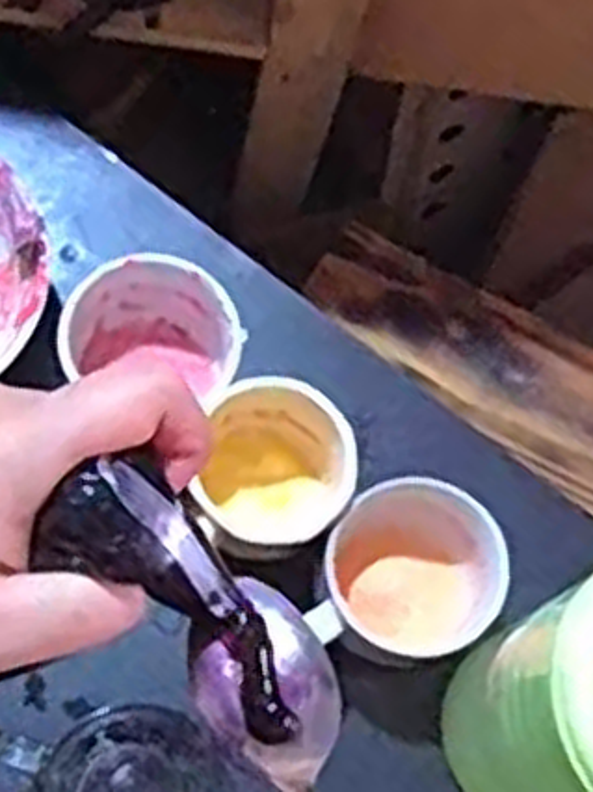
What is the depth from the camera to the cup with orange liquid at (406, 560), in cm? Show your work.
Edge pixels: (319, 572), (510, 571)
Actual span parallel to the image plane ≈ 8.9 cm
Apparent span = √((510 - 319)² + (572 - 571)²) = 191 px
Focal length ≈ 1310 px
Distance = focal length × actual span / apparent span = 1310 × 8.9 / 191 = 61.0 cm
